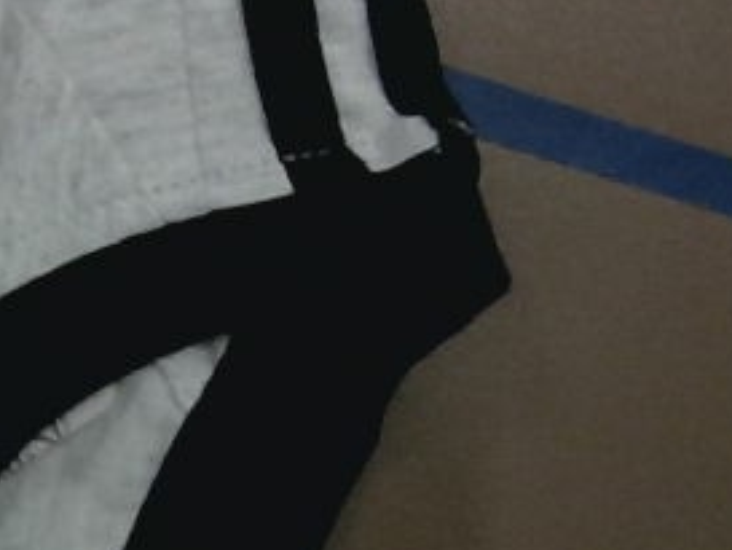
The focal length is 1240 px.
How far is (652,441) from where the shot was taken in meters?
0.209

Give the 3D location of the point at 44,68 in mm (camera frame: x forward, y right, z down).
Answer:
(180, -48, -31)

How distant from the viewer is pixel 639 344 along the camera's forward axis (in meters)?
0.210

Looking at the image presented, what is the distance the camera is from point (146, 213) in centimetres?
18.3

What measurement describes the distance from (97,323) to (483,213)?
6.4 centimetres

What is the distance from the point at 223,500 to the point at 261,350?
23 millimetres

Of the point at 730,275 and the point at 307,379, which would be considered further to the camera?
the point at 730,275

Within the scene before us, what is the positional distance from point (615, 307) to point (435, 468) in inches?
1.59

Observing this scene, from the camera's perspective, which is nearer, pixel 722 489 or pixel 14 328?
pixel 14 328

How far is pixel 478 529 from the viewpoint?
19.7 centimetres

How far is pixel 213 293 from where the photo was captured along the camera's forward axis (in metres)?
0.185

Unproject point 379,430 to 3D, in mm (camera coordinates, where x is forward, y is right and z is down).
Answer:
(193, 2, 24)

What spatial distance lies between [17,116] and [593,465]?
10.5 centimetres

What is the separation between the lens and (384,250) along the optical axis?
0.194 metres

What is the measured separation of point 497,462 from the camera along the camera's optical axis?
0.199 meters

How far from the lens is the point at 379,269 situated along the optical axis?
194 millimetres

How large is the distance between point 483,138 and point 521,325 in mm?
30

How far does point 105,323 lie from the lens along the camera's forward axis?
0.179 meters

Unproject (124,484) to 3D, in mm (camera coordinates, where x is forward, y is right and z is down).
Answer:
(178, -35, 31)

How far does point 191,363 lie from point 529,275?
57 mm
